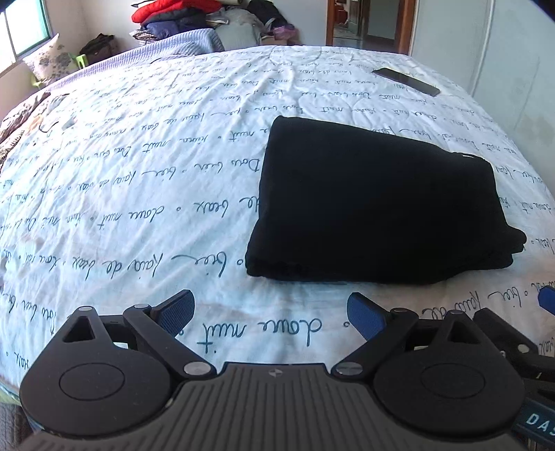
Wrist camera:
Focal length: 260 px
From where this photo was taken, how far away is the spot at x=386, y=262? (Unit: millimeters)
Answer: approx. 186 mm
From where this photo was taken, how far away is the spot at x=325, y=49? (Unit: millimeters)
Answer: approx. 621 mm
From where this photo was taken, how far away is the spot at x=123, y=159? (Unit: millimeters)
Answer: approx. 321 mm
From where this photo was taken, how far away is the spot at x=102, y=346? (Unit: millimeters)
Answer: approx. 60 mm
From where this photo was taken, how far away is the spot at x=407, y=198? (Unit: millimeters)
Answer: approx. 222 mm
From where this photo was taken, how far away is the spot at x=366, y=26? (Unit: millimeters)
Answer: approx. 2816 mm
